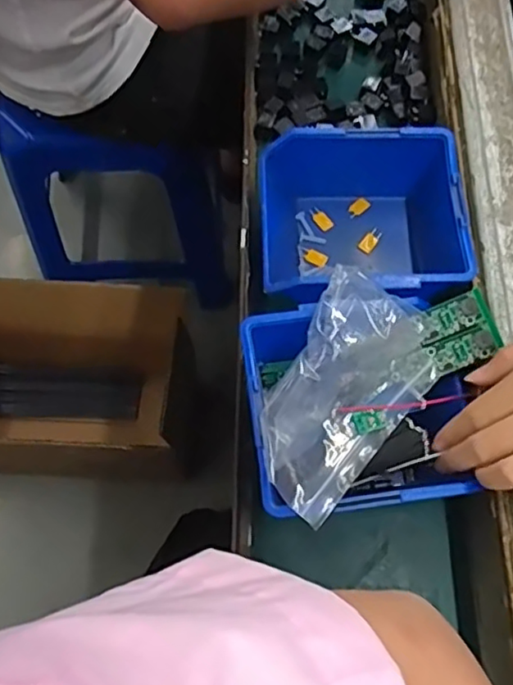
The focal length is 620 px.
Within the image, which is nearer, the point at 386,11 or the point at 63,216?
the point at 386,11

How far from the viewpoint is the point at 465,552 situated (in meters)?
0.389

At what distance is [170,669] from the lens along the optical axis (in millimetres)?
160

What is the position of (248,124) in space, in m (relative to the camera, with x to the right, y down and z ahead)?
(-0.006, -0.170, 0.484)

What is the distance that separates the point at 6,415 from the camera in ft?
3.386

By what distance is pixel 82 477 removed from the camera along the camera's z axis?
3.323 ft

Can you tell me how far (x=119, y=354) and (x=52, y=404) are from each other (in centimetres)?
18.4

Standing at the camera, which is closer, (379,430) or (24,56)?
(379,430)

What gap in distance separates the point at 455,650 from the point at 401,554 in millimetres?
198

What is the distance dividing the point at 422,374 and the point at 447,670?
0.690 feet

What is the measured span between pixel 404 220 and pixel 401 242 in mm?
21

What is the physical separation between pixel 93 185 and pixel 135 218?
0.129 metres

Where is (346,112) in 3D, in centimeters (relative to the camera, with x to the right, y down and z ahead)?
(7.2, -18.4, 49.6)

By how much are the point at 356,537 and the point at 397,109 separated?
33.2cm

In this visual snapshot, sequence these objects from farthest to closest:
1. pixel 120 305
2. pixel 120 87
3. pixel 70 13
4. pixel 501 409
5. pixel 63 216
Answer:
pixel 63 216 → pixel 120 305 → pixel 120 87 → pixel 70 13 → pixel 501 409

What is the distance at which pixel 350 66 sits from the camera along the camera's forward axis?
21.06 inches

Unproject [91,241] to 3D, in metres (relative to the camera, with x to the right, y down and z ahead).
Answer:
(-0.312, -0.191, 1.178)

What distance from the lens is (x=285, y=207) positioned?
47.1 centimetres

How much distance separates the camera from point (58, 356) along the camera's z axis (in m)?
1.027

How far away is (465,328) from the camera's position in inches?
15.00

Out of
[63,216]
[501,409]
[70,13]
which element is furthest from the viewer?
[63,216]

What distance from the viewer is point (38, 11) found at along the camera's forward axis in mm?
582
